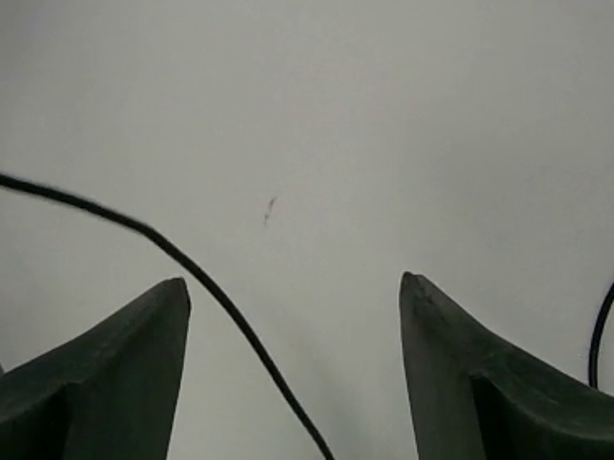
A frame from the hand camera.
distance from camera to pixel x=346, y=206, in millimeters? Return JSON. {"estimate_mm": 272}
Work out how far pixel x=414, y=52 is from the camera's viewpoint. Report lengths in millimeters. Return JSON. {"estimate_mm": 264}
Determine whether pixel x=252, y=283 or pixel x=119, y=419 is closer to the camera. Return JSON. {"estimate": "pixel x=119, y=419"}
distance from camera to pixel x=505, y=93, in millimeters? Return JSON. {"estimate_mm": 237}
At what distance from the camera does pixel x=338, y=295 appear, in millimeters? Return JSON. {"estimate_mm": 267}
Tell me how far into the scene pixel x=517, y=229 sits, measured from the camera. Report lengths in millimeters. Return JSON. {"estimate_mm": 226}
